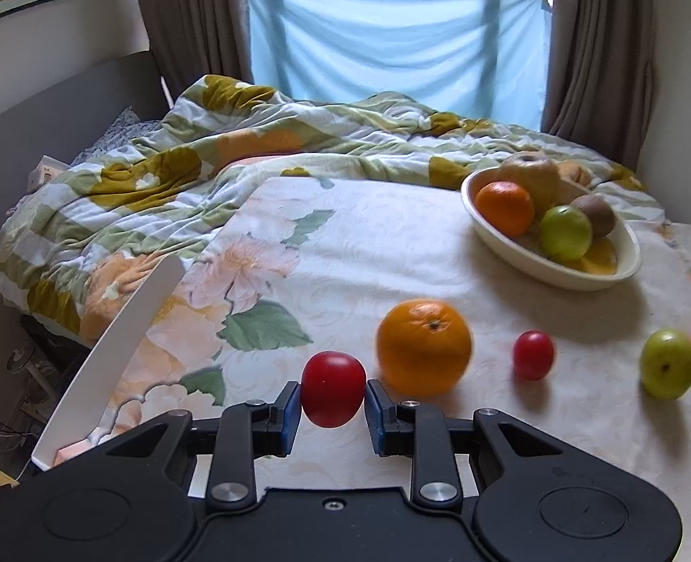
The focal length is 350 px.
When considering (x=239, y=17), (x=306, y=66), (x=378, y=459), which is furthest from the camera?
(x=306, y=66)

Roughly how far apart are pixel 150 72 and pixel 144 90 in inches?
4.32

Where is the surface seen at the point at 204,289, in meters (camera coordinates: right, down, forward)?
(-0.117, 0.006, 0.279)

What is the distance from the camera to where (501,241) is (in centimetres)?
26.4

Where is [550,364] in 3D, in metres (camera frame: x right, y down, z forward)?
(0.132, 0.051, 0.196)

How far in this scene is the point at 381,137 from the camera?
2.966ft

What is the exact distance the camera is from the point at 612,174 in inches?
34.17

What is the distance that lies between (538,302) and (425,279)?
0.097 meters

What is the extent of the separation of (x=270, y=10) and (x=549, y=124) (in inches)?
51.46

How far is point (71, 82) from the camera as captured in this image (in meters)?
0.840

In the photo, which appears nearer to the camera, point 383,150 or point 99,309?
point 99,309

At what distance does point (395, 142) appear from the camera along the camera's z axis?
879 millimetres

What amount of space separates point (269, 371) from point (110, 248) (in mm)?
662

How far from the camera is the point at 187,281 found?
27.9 cm

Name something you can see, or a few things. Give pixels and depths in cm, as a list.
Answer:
- rumpled floral quilt [220,168]: 88.1 cm
- cream bowl [558,267]: 23.7 cm
- red tomato [333,387]: 12.8 cm

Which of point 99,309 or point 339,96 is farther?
point 339,96

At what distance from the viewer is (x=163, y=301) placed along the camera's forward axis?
0.846ft

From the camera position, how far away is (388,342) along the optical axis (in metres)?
0.190
